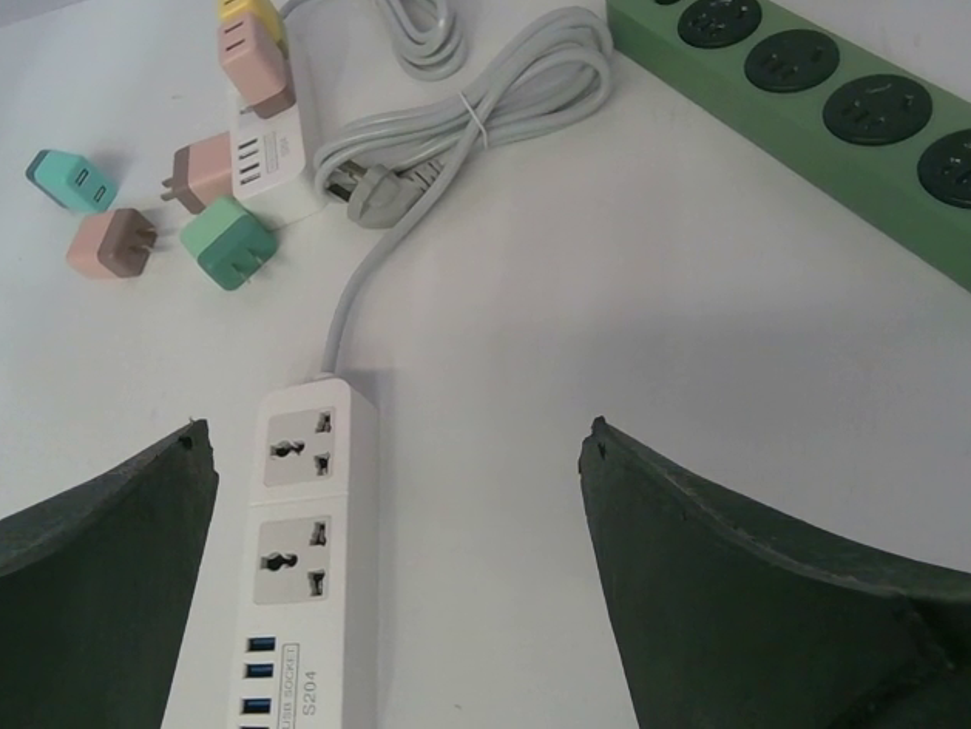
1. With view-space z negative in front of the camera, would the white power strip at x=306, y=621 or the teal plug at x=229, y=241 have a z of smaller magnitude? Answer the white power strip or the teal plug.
the white power strip
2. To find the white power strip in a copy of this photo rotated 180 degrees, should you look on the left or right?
right
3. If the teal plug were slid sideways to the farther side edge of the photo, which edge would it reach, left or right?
right
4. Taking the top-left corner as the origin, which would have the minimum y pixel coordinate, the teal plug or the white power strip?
the teal plug
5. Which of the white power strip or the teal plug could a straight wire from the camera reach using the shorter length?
the white power strip
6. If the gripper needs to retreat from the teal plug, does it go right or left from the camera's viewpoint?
right
